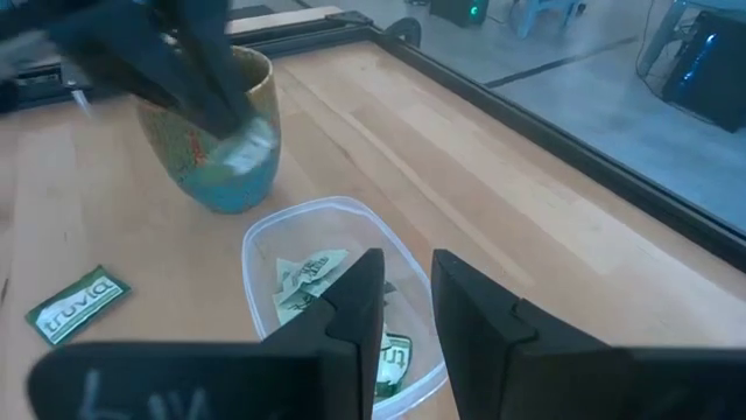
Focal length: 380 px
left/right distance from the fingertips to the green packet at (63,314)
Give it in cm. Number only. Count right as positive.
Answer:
-21.8
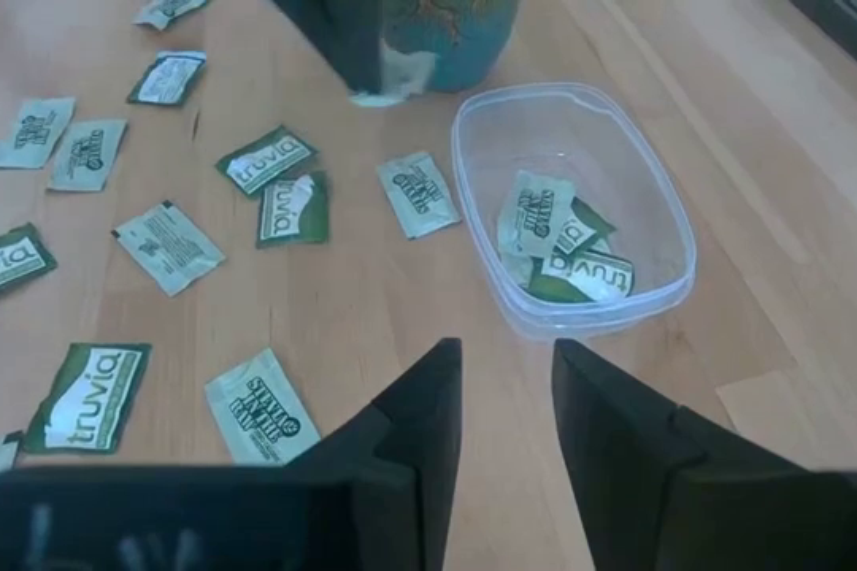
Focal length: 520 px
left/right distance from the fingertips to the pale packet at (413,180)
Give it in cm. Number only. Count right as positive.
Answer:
-3.9
